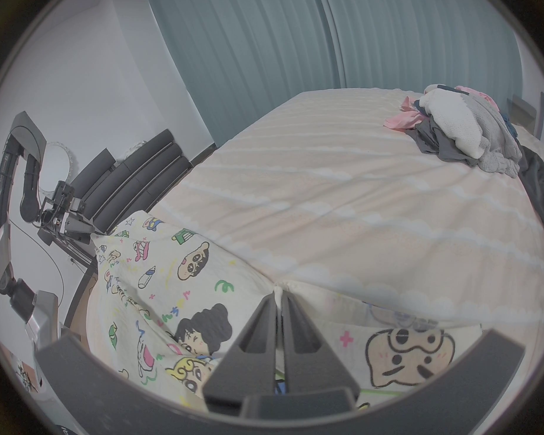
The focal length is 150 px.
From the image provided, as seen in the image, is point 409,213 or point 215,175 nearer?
point 409,213

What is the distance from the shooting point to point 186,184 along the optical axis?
35.2 cm

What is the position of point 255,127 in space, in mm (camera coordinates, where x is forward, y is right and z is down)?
(502, -60, -323)

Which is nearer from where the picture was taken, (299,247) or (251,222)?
(299,247)

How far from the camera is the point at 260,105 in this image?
1320 mm

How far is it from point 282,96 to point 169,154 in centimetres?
131.9

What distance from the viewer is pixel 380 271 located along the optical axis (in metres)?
0.107

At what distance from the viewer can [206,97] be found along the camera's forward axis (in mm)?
1380

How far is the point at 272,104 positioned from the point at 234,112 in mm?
495

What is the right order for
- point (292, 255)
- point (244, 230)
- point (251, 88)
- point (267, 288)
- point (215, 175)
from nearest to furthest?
point (267, 288) → point (292, 255) → point (244, 230) → point (215, 175) → point (251, 88)

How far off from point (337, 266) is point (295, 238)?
5.0 centimetres

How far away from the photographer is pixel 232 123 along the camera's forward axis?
1.614m

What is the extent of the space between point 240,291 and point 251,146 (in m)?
0.361

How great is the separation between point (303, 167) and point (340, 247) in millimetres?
153

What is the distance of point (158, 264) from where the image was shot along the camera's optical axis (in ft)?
0.569

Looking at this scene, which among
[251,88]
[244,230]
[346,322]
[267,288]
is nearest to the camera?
[346,322]

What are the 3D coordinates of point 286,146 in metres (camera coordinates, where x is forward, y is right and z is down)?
(0.315, 0.032, -0.156)

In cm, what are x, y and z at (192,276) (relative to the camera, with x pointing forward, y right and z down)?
(14.5, -8.5, 6.3)

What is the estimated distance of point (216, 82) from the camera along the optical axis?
3.989 ft

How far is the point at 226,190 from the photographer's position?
0.872 feet

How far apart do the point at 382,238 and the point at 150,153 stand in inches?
73.96

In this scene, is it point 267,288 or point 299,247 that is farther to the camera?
point 299,247

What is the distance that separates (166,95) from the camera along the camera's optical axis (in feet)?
3.776
